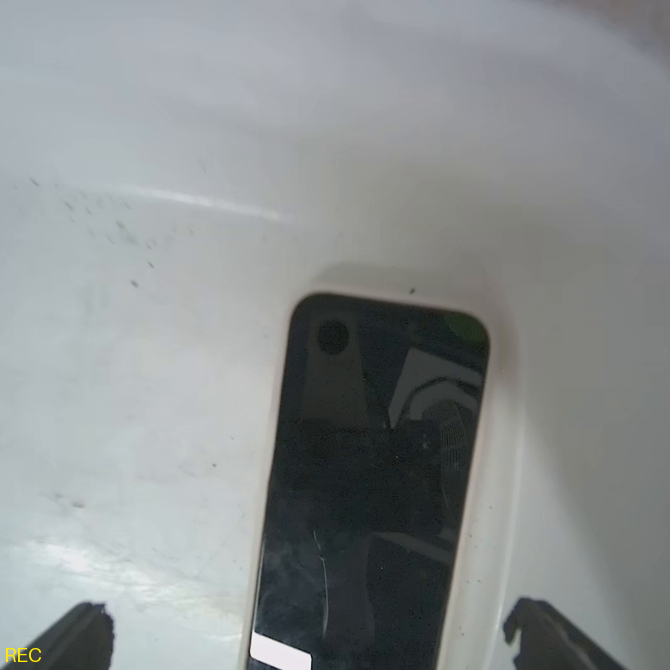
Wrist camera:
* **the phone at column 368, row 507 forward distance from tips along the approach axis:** 2.3 in
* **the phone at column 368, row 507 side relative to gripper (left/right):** right
